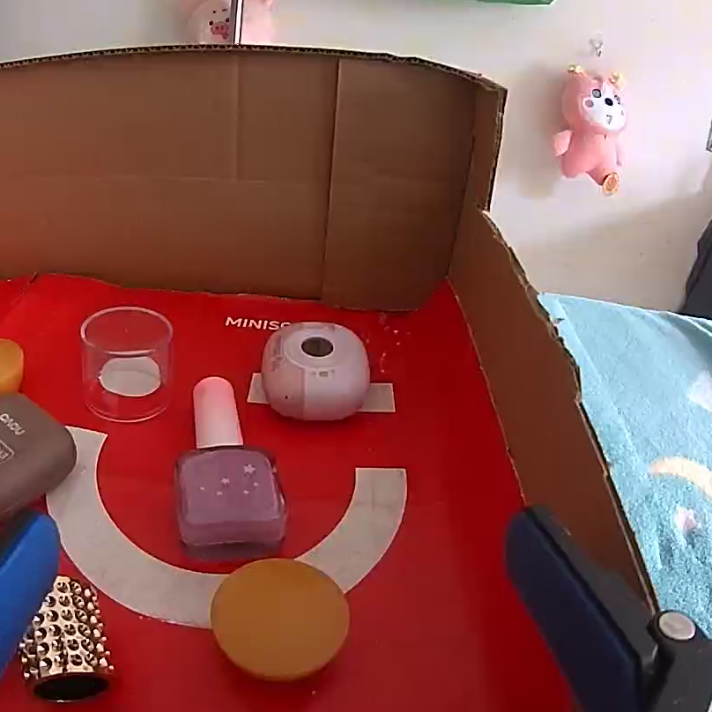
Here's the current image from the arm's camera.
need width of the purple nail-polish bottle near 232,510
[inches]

about 1.2 in

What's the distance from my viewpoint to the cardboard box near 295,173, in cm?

about 26.1 cm

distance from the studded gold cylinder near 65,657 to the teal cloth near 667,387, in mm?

about 329 mm

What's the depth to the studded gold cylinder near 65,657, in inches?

about 4.4 in

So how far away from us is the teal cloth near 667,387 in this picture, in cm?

about 26.4 cm

